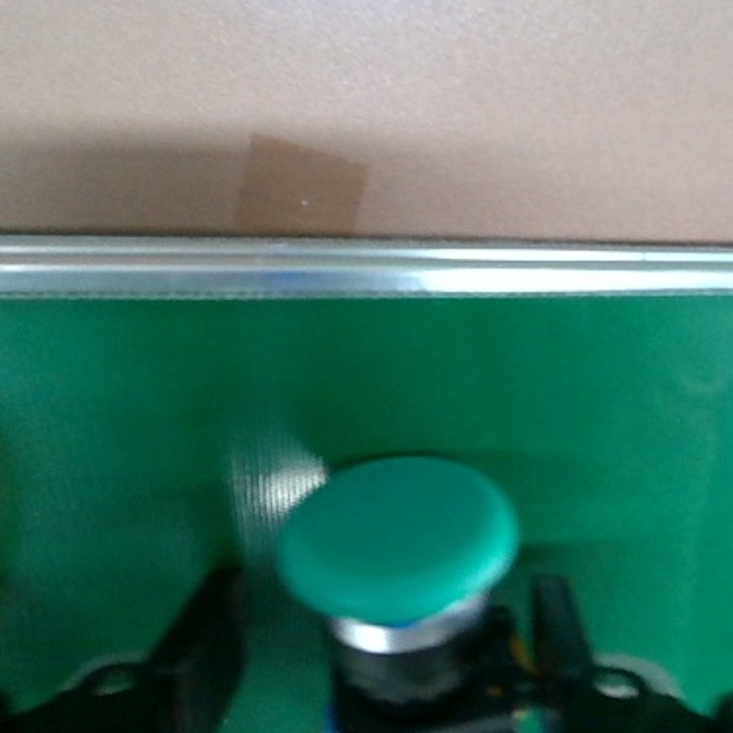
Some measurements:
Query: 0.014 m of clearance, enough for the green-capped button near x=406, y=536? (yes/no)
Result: No.
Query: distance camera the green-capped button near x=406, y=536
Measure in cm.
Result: 13.3 cm.
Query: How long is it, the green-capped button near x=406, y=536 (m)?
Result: 0.042 m.
